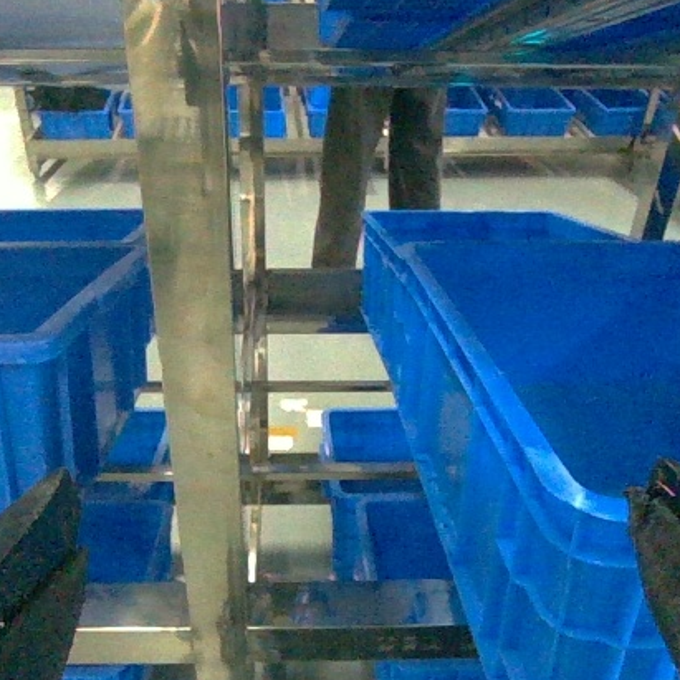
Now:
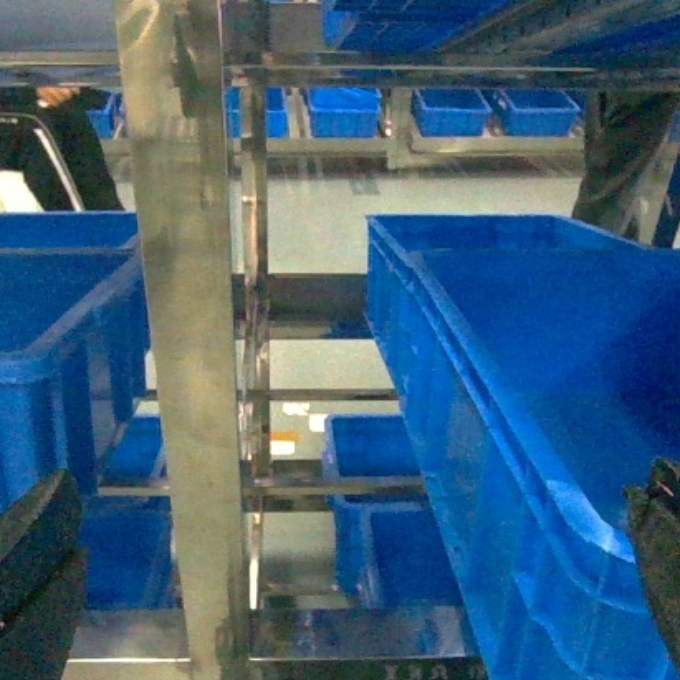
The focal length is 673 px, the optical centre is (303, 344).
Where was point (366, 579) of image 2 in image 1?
[361, 566]
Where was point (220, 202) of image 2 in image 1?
[220, 186]
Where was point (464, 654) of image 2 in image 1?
[452, 623]
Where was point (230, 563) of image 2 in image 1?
[229, 533]
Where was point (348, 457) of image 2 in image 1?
[344, 449]
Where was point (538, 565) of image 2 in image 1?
[518, 529]
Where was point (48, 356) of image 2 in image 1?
[55, 339]
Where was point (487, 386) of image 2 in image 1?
[473, 366]
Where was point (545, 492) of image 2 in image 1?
[524, 459]
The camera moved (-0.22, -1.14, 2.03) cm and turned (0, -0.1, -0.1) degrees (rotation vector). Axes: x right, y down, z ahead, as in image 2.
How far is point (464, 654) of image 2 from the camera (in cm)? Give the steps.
Same point in image 1: (452, 623)
Lens distortion: small
With the camera's turn undone = (452, 623) rotated by (0, 0.1, 0.1) degrees = (453, 623)
Disparity in y = 623 − 654 = -31 px
Pixels from centre = 623 − 344 = 279 px
Depth = (focal length × move down − pixels from centre × move ahead) ÷ disparity = (673 × (-1.14) − 279 × 2.03) ÷ (-31) = (-767.22 − 566.37) ÷ (-31) = -1333.59 ÷ (-31) = 43.0 cm
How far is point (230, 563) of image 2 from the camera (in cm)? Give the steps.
Same point in image 1: (229, 533)
Lens distortion: small
With the camera's turn undone = (229, 533) rotated by (0, 0.1, 0.1) degrees = (230, 533)
Disparity in y = 533 − 563 = -30 px
Pixels from centre = 533 − 344 = 189 px
Depth = (focal length × move down − pixels from centre × move ahead) ÷ disparity = (673 × (-1.14) − 189 × 2.03) ÷ (-30) = (-767.22 − 383.67) ÷ (-30) = -1150.89 ÷ (-30) = 38.4 cm
